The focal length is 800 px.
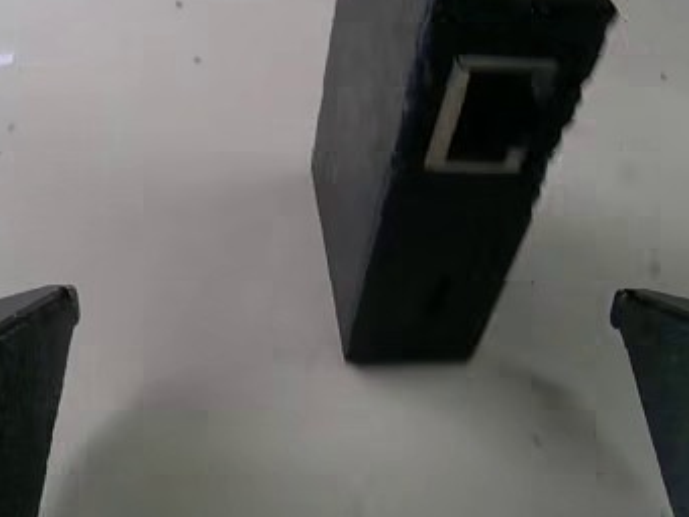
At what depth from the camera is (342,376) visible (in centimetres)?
11.6

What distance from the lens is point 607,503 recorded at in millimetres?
107

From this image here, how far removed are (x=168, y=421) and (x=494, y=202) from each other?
5.2cm

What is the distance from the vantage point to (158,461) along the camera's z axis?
0.102 m

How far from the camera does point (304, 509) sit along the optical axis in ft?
0.333

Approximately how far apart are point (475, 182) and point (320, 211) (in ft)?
0.155

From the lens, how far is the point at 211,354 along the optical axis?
116mm

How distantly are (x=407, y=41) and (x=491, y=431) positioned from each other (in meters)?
0.057

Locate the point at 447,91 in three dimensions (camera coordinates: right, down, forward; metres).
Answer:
(0.010, -0.017, 0.083)

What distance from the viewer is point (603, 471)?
110 mm

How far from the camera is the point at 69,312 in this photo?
0.097m

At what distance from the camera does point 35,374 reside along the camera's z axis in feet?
0.273

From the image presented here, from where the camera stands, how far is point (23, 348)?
0.264 ft

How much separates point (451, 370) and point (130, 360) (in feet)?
0.153

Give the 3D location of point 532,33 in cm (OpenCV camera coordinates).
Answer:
(1.8, -2.2, 8.0)

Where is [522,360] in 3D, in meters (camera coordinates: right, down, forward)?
(0.026, 0.015, 0.120)

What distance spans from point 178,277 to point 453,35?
0.063 metres

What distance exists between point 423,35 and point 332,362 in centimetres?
5.4
